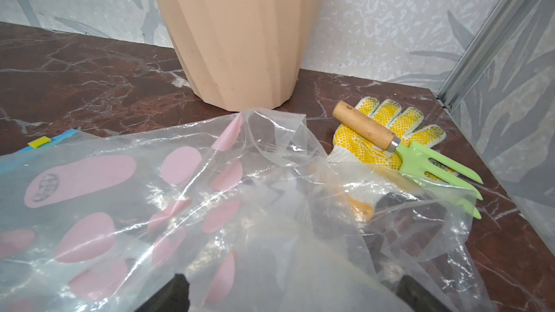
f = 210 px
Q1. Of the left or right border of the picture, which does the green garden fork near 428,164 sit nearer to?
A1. Right

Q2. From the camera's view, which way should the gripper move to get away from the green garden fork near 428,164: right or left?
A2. Left

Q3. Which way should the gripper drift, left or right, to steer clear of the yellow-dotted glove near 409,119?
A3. Left

